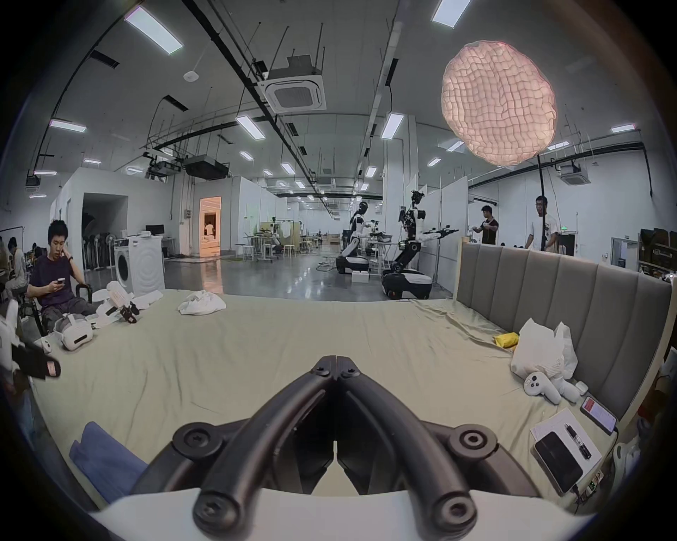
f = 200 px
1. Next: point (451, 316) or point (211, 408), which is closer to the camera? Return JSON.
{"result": "point (211, 408)"}
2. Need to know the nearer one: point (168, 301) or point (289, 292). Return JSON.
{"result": "point (168, 301)"}
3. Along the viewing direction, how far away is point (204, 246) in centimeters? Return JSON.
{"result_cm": 636.4}
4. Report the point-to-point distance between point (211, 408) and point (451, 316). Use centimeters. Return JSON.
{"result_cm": 94.8}
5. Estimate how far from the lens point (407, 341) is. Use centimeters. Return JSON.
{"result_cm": 63.9}
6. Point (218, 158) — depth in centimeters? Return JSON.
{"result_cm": 557.7}
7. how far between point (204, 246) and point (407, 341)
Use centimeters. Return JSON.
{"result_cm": 784.3}
